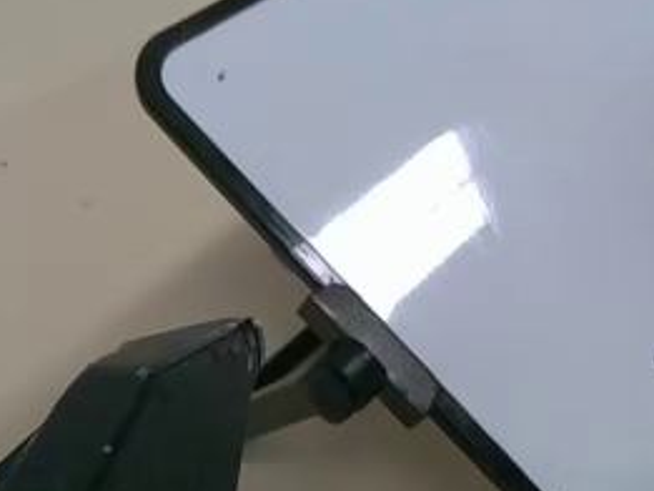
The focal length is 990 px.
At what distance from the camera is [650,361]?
220 millimetres

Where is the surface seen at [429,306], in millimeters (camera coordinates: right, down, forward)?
(22, 13, 211)

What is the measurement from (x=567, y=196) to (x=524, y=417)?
0.190ft

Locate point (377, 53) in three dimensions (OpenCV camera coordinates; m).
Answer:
(0.012, -0.045, 0.232)

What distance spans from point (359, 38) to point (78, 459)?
0.176 metres

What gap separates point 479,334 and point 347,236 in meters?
0.035

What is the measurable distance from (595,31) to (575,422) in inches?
4.27

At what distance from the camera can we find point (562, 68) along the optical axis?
24.8 centimetres

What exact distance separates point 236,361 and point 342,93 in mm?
134

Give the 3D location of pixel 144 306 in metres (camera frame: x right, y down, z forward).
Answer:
(-0.058, 0.020, 0.335)

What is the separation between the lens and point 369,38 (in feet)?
0.765

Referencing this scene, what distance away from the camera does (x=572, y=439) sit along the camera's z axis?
0.207 metres

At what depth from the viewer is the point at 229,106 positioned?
21.5cm

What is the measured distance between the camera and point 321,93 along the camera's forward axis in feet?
0.734

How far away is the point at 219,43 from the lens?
0.221m

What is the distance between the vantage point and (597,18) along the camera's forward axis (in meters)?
0.258

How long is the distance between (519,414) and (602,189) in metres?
0.065

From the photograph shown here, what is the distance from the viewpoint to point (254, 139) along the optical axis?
214mm
